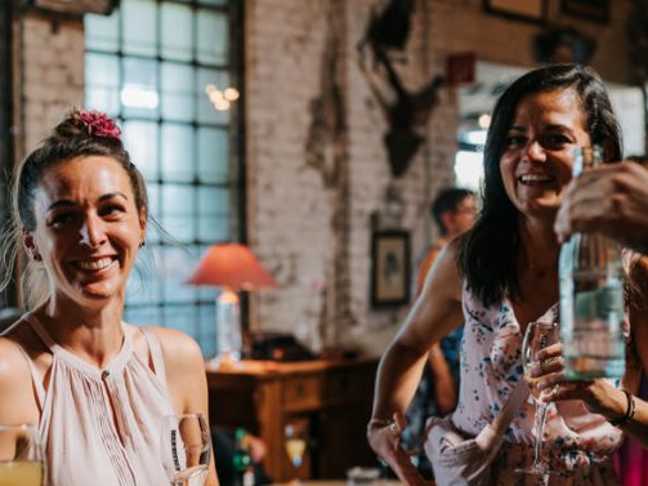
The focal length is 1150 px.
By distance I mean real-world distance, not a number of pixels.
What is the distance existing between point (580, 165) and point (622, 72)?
955cm

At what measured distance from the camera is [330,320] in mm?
7535

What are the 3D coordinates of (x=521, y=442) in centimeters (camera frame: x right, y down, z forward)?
(37, 37, 218)

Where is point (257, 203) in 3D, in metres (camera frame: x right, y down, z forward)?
(-0.41, -0.24, 7.09)

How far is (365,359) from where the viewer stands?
7029 millimetres

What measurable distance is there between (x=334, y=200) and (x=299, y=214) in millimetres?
351

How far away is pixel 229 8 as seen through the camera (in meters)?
7.12

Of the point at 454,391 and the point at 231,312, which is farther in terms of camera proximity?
the point at 231,312

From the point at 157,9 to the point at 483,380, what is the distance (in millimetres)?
4946

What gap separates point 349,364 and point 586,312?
5.23m

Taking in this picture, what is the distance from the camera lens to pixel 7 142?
580 centimetres

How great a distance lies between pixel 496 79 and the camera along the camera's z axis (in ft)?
31.3

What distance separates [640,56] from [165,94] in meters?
5.67

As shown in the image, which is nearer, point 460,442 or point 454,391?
point 460,442

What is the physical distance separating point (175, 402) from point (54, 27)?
424 centimetres

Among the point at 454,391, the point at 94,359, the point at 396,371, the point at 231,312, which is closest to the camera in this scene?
the point at 94,359

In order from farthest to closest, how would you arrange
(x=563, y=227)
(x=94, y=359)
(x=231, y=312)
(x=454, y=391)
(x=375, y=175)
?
(x=375, y=175) > (x=231, y=312) > (x=454, y=391) > (x=94, y=359) > (x=563, y=227)

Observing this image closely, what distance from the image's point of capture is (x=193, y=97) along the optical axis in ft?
22.8

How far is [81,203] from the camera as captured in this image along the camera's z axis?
2.07m

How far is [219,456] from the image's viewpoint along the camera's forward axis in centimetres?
495

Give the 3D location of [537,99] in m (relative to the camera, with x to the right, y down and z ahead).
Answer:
(0.39, -0.26, 2.18)

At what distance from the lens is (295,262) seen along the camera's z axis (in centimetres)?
730

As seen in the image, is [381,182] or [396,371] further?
[381,182]
